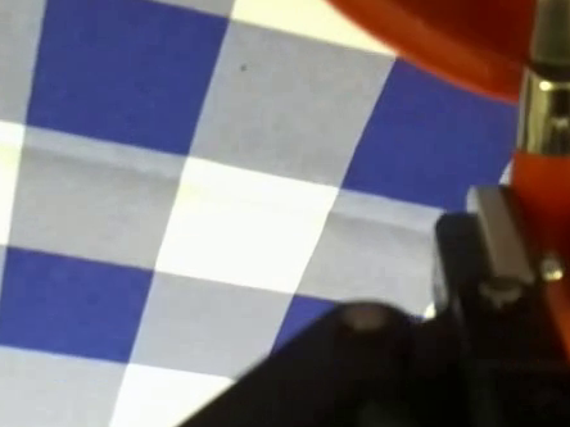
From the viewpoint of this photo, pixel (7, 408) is 31.9 centimeters away.
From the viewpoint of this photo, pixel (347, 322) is 12.1 centimeters away.
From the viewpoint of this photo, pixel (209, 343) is 30.0 centimeters away.
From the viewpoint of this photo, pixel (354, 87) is 23.2 centimeters away.
